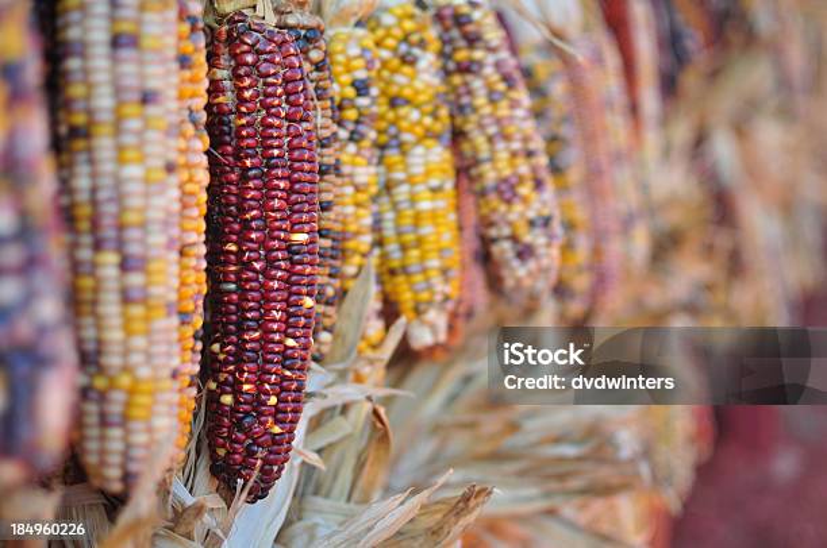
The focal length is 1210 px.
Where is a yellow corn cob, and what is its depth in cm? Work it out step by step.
Pixel: (357, 158)
Endpoints: (352, 26), (365, 352)
Apparent size = √((365 - 352)² + (352 - 26)²) = 326 px
True size ≈ 14.8 cm
Distance = focal length × true size / apparent size = 1210 × 14.8 / 326 = 54.9 cm
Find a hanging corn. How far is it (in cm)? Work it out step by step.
Pixel: (260, 247)
Endpoints: (256, 498), (260, 20)
Apparent size = √((260 - 256)² + (498 - 20)²) = 478 px
True size ≈ 18.9 cm
Distance = focal length × true size / apparent size = 1210 × 18.9 / 478 = 47.8 cm
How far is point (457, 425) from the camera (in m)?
0.670
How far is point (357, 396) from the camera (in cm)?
55.2
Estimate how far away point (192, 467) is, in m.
0.496
